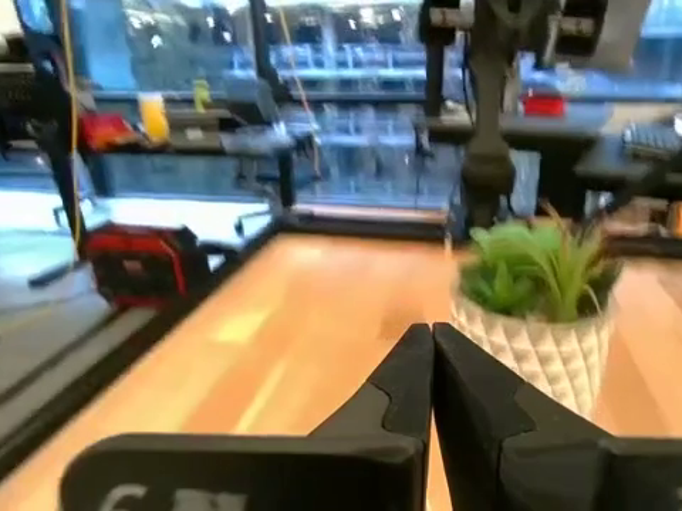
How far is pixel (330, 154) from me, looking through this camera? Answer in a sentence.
It's roughly 3.62 m from the lens.
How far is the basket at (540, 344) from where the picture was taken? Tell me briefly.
Maybe 0.31 m.
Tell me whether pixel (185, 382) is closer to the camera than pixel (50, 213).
yes
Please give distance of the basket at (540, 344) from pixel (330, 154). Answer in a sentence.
It comes to 3.42 m.
